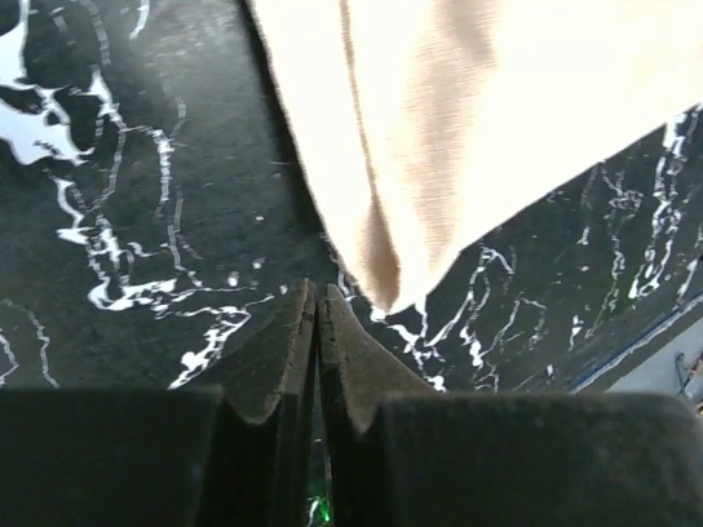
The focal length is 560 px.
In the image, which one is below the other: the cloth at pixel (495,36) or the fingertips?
the fingertips

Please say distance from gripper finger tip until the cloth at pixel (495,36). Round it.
~5 in

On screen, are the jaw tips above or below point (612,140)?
below

